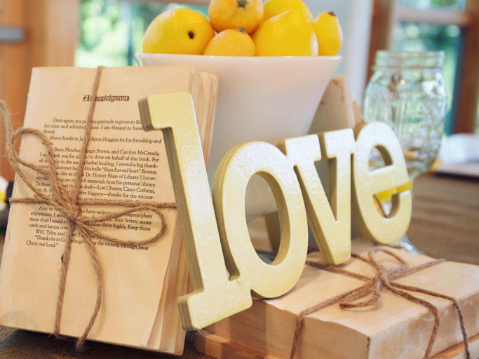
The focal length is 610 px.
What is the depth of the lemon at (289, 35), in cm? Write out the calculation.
Opposite edges: (253, 37), (316, 37)
Real size ~ 7.6 cm
Size in pixels = 316 - 253 = 63 px
Distance from the camera = focal length * real size / size in pixels = 610 * 7.6 / 63 = 73.6 cm
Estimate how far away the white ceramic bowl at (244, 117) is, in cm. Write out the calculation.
Opposite edges: (136, 57), (341, 57)
Real size ~ 25.4 cm
Size in pixels = 341 - 136 = 205 px
Distance from the camera = focal length * real size / size in pixels = 610 * 25.4 / 205 = 75.6 cm
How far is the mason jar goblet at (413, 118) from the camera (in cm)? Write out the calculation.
Opposite edges: (413, 51), (410, 178)
Real size ~ 22.8 cm
Size in pixels = sqrt((413 - 410)**2 + (178 - 51)**2) = 127 px
Distance from the camera = focal length * real size / size in pixels = 610 * 22.8 / 127 = 109.5 cm
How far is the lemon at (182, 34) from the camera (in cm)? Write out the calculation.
Opposite edges: (145, 32), (214, 34)
Real size ~ 8.5 cm
Size in pixels = sqrt((214 - 145)**2 + (34 - 32)**2) = 69 px
Distance from the camera = focal length * real size / size in pixels = 610 * 8.5 / 69 = 75.1 cm
